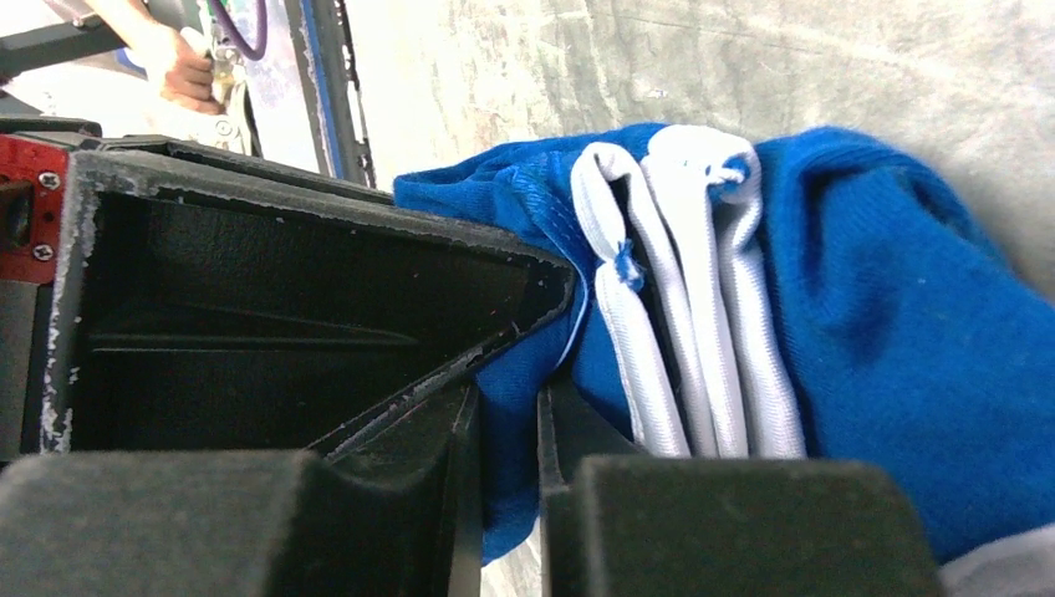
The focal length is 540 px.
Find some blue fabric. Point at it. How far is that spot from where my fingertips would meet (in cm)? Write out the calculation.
Where the fingertips would meet: pixel (516, 364), depth ≈ 14.9 cm
Blue fabric: pixel (917, 332), depth ≈ 5.8 cm
Ahead = object depth - fingertip depth = 5.8 - 14.9 = -9.1 cm
Right of the fingertips ≈ 4.7 cm
Down from the fingertips ≈ -1.5 cm
Total distance = √(ahead² + right² + down²) = √((-9.1)² + 4.7² + (-1.5)²) = 10.4 cm
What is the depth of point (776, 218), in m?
0.07
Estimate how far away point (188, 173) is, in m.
0.07
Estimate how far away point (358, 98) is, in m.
0.27
